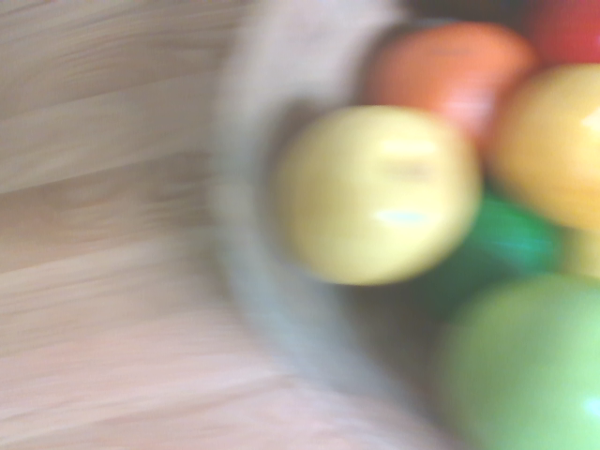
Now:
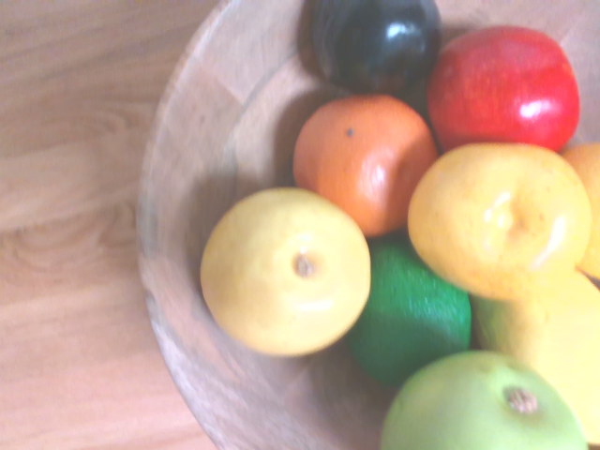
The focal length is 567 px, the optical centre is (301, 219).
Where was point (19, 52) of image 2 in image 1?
out of view
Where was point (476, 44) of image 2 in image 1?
out of view
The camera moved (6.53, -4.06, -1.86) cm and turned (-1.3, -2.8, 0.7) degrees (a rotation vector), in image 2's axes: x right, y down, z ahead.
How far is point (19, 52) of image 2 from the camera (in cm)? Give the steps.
Match in image 1: out of view, so can't triangulate
Estimated depth: about 37.8 cm
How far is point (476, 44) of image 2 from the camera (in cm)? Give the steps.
Match in image 1: out of view, so can't triangulate
Estimated depth: about 26.4 cm
